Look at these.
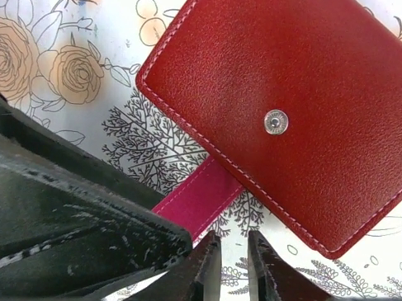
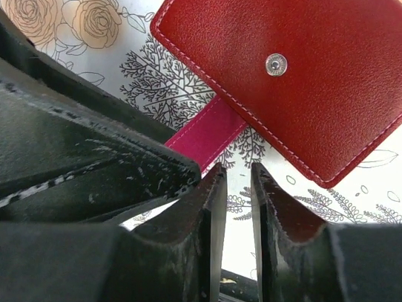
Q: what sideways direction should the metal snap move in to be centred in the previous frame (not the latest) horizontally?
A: left
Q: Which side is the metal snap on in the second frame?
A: right
